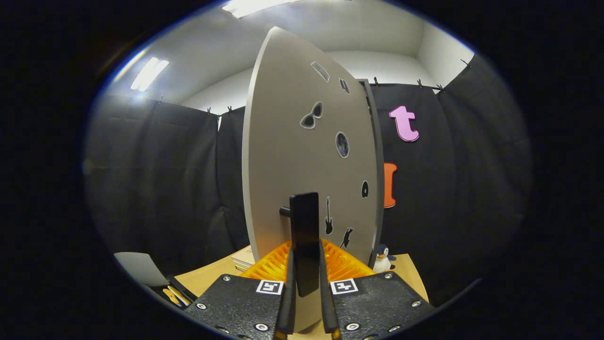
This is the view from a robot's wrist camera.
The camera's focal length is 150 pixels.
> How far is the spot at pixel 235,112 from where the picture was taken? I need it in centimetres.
115.8 centimeters
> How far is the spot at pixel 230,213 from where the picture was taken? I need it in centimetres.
110.2 centimeters
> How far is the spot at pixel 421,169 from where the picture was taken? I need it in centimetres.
75.6 centimeters
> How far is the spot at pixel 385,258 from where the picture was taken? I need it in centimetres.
54.8 centimeters
